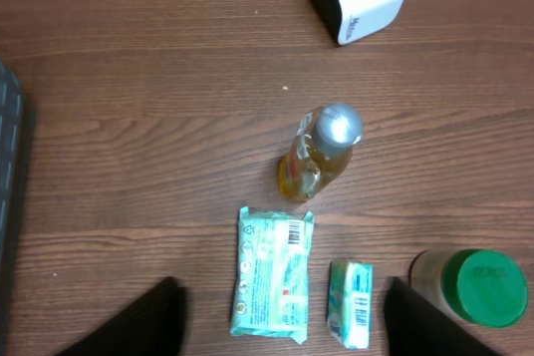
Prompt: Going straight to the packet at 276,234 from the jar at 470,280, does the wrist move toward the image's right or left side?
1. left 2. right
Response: 1

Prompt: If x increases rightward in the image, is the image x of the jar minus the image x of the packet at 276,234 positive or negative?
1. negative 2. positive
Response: 2

